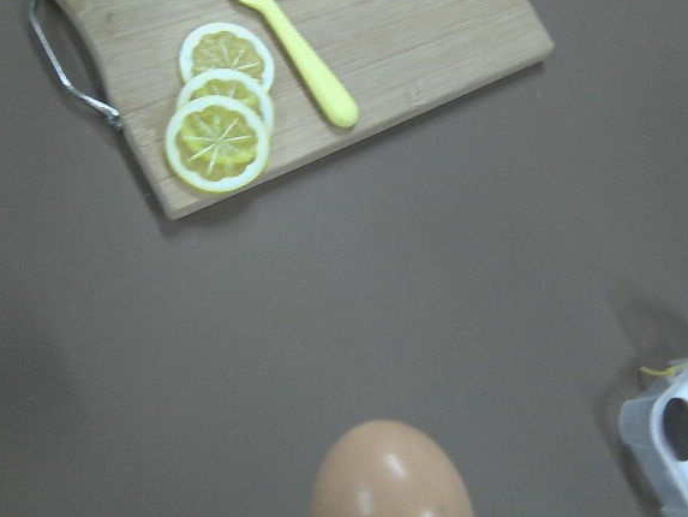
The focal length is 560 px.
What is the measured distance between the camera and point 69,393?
29.3 cm

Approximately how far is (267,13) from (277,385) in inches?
9.22

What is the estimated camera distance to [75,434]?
0.947 feet

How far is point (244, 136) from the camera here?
1.090 ft

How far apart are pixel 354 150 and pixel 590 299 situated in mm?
209

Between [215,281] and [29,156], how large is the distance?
0.407ft

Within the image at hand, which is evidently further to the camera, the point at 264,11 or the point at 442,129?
the point at 442,129

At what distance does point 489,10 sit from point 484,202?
0.508ft

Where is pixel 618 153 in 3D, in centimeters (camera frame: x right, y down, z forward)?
(23.0, -8.8, 46.4)

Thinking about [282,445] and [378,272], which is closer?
[282,445]

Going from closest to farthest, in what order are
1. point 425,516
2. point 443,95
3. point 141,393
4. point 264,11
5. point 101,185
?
point 425,516 < point 141,393 < point 101,185 < point 264,11 < point 443,95

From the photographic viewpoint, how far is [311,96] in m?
0.363

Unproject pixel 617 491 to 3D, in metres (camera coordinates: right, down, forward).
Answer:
(0.190, 0.162, 0.382)

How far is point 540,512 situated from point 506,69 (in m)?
0.318

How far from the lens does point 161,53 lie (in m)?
0.338

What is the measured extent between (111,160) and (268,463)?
197 mm

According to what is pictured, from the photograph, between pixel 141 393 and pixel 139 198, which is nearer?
pixel 141 393

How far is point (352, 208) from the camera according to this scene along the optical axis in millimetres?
372

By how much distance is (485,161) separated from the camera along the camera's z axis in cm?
41.8

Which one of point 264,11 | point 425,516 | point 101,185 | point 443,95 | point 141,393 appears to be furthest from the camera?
point 443,95

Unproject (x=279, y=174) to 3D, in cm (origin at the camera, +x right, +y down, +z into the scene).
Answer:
(-4.1, -5.3, 35.5)

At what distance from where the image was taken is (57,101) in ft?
1.081

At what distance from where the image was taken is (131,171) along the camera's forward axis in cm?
33.2
